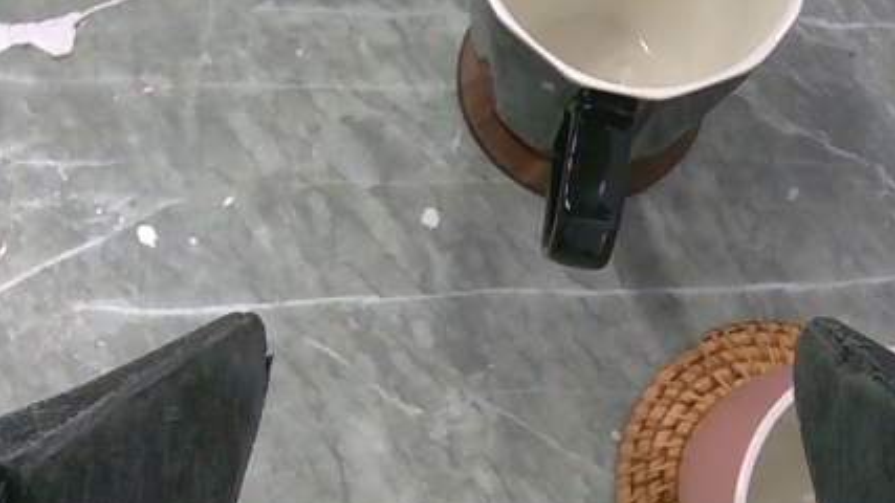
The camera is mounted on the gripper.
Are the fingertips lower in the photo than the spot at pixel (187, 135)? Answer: yes
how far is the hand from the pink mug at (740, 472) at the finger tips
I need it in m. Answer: roughly 0.08 m
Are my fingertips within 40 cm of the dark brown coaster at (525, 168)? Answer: yes
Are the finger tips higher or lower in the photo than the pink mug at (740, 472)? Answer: higher
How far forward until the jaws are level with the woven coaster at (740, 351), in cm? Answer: roughly 9 cm
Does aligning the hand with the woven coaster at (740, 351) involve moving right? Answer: yes
